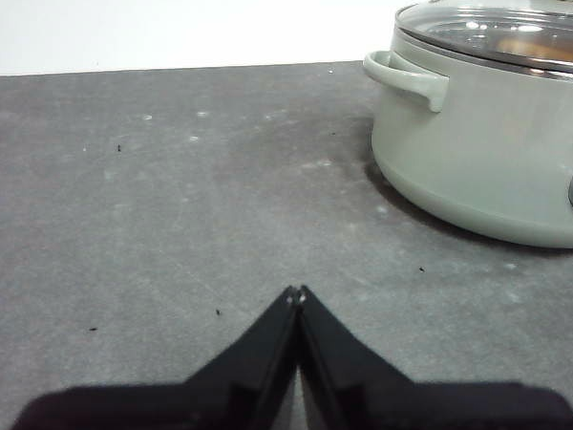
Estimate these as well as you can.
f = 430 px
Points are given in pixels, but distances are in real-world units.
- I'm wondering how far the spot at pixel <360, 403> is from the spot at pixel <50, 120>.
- About 21.7 inches apart.
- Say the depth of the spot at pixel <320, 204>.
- Looks like 14.9 inches.
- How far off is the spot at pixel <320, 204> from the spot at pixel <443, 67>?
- 5.8 inches or so.
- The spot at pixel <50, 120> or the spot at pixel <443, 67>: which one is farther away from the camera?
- I'd go with the spot at pixel <50, 120>.
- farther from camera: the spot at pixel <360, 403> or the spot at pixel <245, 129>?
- The spot at pixel <245, 129>.
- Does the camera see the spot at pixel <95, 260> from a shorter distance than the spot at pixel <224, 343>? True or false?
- false
